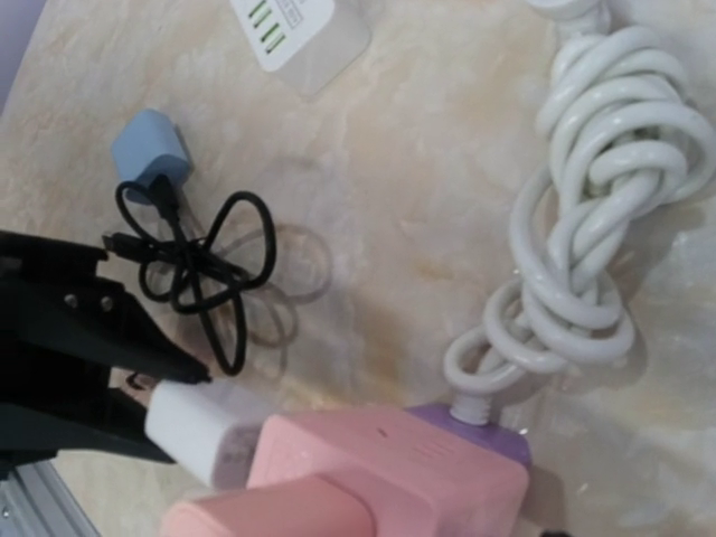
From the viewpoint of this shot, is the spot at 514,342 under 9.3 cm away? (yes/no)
no
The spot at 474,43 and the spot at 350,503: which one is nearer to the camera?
the spot at 350,503
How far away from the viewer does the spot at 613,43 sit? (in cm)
about 15.7 cm
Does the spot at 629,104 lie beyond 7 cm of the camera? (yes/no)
yes
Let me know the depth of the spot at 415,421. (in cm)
about 18.1 cm
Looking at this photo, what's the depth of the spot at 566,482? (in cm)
about 19.0 cm
